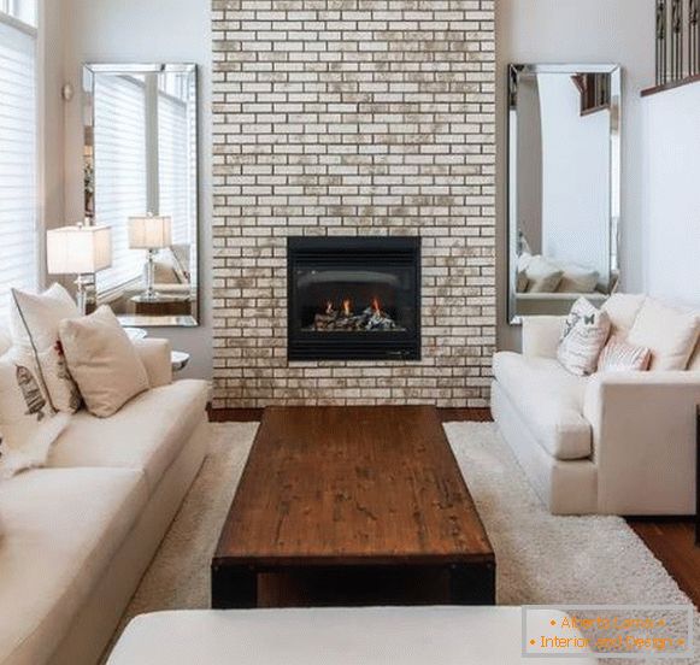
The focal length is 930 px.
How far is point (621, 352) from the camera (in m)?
4.521
